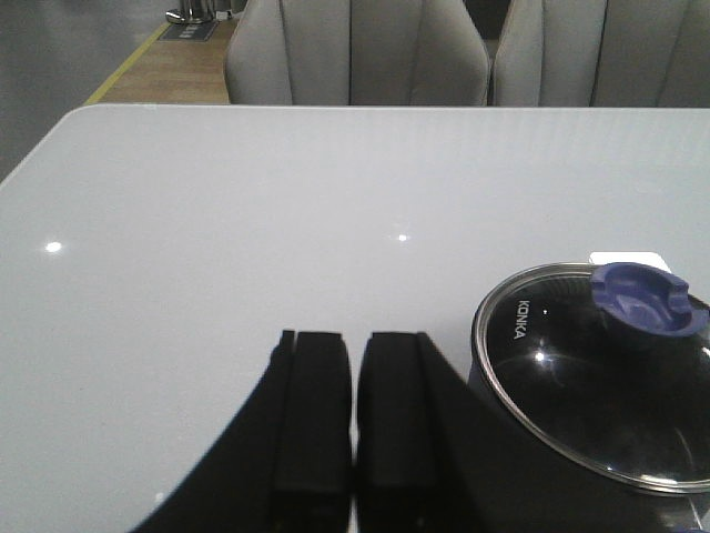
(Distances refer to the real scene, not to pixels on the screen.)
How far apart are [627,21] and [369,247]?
850 millimetres

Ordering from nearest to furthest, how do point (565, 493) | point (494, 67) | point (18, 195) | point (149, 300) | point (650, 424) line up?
1. point (565, 493)
2. point (650, 424)
3. point (149, 300)
4. point (18, 195)
5. point (494, 67)

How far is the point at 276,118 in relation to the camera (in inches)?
31.37

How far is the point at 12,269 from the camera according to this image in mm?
517

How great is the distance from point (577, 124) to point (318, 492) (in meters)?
0.828

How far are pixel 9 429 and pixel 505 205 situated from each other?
511mm

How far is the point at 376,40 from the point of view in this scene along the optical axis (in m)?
1.067

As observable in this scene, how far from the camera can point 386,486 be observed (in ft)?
0.256

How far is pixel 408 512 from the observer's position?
0.260 ft

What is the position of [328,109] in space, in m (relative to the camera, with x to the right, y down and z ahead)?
(-0.041, -0.201, 0.827)

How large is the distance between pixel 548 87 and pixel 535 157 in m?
0.461

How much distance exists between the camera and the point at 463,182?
666mm

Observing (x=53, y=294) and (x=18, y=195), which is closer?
(x=53, y=294)

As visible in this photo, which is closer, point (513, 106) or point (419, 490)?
point (419, 490)

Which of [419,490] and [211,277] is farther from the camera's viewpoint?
[211,277]

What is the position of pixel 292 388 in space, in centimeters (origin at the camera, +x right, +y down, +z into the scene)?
(-1.1, 2.5, 9.4)

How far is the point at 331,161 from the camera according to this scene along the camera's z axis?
701 millimetres

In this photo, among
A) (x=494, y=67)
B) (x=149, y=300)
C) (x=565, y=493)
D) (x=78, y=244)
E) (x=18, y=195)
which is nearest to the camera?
(x=565, y=493)

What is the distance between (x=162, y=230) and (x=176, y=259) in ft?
0.176

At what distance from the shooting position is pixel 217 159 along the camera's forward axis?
0.698 m

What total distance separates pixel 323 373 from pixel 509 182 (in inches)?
24.00

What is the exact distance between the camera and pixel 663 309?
303 millimetres

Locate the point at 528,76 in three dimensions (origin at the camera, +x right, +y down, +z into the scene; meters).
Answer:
(0.334, -0.320, 1.058)
